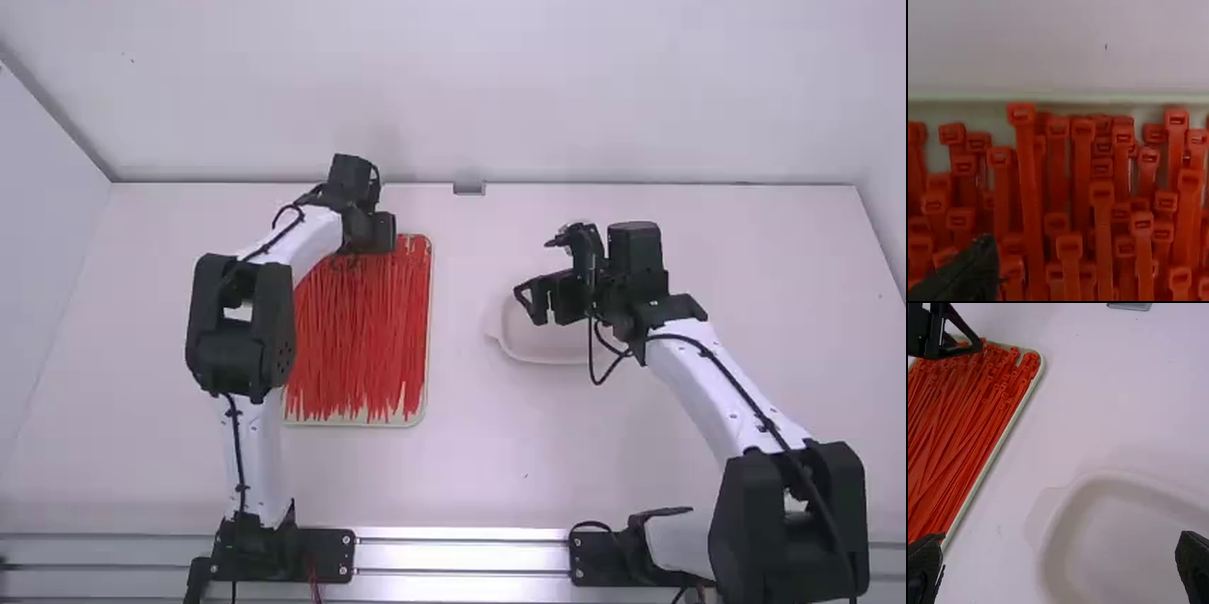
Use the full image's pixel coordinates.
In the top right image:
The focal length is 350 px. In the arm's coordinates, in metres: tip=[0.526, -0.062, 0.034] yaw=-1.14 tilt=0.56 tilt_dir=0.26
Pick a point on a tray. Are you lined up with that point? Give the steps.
Tray: at (927, 109)
Spot straight below the gripper: (1094, 224)
Gap right in the picture ≈ -0.064 m
Gap up in the picture ≈ 0.045 m
Picture right, in the arm's axes = (cos(yaw), sin(yaw)) = (cos(-1.14), sin(-1.14)) = (0.418, -0.909)
Picture up, in the arm's axes = (-sin(yaw), cos(yaw)) = (0.909, 0.418)
Move = gap right × picture right + gap up × picture up = -0.064 × (0.418, -0.909) + 0.045 × (0.909, 0.418) = (0.014, 0.077) m
Target = tip + move = (0.526, -0.062) + (0.014, 0.077) = (0.540, 0.015) m
Length of the move = √(0.014² + 0.077²) = 0.078 m
Lined up (within 0.02 m)? 0.078 ≥ 0.02, so no
